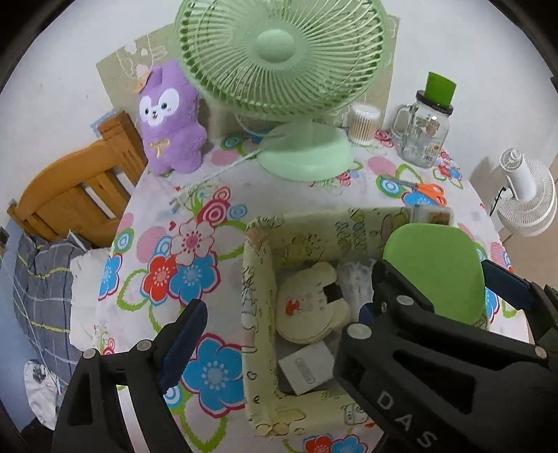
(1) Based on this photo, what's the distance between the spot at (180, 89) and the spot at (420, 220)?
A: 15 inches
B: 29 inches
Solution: A
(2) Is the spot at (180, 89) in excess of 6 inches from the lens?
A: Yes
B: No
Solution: A
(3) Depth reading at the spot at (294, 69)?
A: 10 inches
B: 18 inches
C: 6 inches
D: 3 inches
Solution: C
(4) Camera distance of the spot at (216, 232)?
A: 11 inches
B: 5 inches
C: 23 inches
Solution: A
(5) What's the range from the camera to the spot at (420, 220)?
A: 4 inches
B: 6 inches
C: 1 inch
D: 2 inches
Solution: B
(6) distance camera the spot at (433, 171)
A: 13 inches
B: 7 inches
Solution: A
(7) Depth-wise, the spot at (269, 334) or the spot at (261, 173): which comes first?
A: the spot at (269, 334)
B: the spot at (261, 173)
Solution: A
